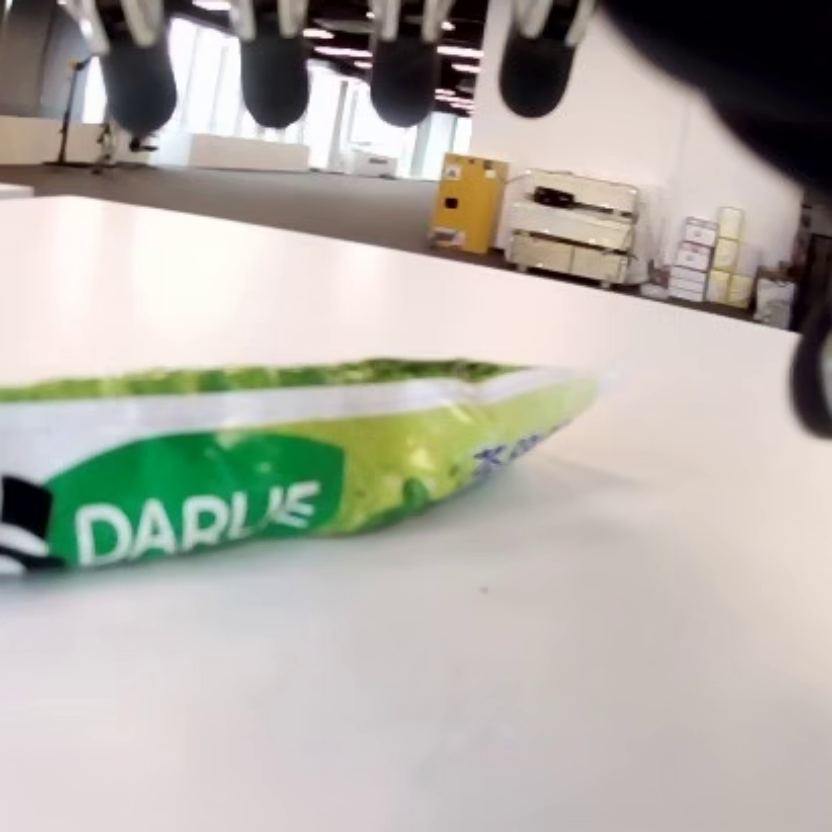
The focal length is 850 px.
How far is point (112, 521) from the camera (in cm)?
11.1
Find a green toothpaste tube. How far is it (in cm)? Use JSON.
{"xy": [53, 476], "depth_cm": 10.6}
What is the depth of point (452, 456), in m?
0.150
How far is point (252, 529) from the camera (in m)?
0.127
